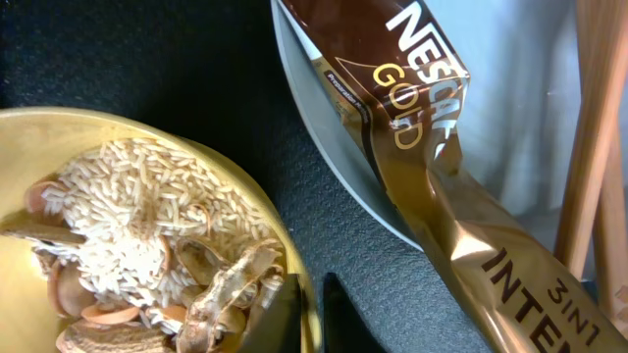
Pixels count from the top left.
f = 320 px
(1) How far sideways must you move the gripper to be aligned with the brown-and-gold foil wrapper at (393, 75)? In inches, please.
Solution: Right by 0.9 in
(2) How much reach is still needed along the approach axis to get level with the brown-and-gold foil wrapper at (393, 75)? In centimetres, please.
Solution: 2.1 cm
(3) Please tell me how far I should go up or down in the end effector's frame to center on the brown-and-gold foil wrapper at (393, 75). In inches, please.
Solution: Up by 2.3 in
